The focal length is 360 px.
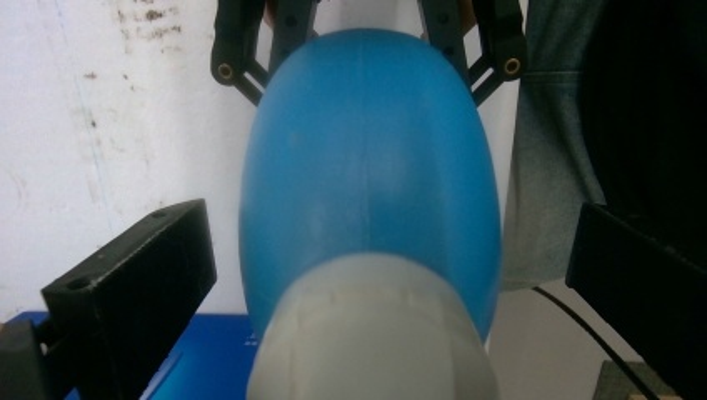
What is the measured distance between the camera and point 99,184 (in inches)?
10.25

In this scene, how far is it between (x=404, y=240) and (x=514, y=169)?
32.3cm

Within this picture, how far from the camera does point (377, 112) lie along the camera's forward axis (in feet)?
0.276

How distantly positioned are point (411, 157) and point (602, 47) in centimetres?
32.8

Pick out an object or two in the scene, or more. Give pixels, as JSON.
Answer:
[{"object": "whitish cap", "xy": [367, 334]}]

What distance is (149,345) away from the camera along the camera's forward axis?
71mm

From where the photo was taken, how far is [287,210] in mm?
84

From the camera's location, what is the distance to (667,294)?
67mm

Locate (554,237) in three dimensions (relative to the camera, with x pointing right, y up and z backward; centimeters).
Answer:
(20.1, -3.7, -36.2)

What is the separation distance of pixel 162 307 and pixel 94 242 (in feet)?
0.832

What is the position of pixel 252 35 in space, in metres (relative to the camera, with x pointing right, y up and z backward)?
(-0.035, 0.057, -0.126)

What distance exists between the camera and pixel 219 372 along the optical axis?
23.1 cm

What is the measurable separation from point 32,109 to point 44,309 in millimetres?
160

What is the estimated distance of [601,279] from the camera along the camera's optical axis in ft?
0.271

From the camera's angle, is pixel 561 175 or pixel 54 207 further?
pixel 561 175

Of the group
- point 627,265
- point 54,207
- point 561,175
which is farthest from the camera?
point 561,175

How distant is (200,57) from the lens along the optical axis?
23.5 cm

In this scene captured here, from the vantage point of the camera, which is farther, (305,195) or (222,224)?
(222,224)
